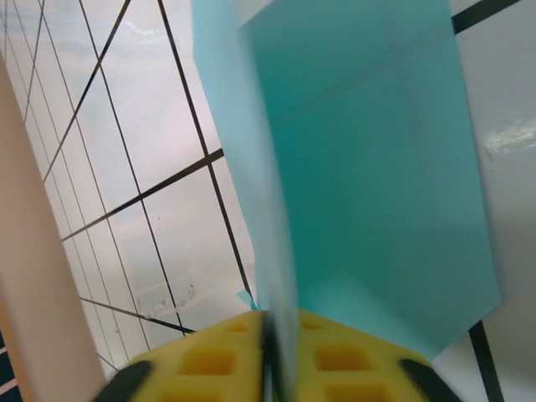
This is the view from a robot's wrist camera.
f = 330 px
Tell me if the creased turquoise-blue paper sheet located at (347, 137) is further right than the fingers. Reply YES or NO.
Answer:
YES.
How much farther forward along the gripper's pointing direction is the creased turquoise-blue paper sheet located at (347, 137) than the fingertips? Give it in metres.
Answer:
0.031 m.
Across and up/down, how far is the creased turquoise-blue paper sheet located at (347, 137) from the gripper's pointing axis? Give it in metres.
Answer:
Right 0.022 m and up 0.046 m.
